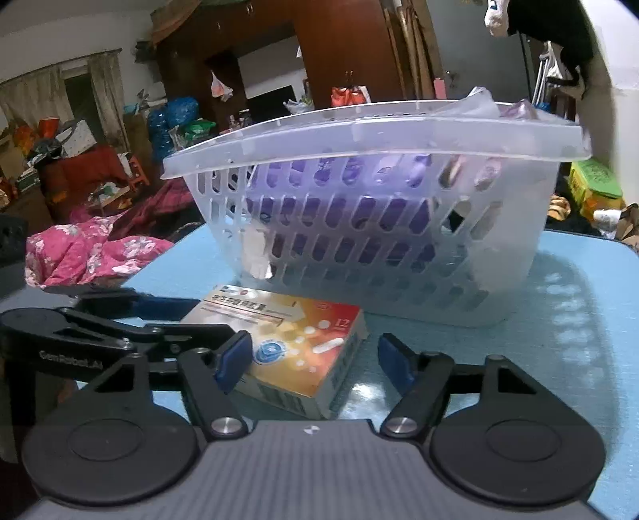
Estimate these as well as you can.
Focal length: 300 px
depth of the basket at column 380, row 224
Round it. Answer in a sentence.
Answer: The camera sees the basket at column 380, row 224 at a depth of 16cm.
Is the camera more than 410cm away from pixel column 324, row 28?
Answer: nope
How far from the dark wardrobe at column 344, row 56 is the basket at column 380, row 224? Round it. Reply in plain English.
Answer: Straight-line distance, the basket at column 380, row 224 to the dark wardrobe at column 344, row 56: 241cm.
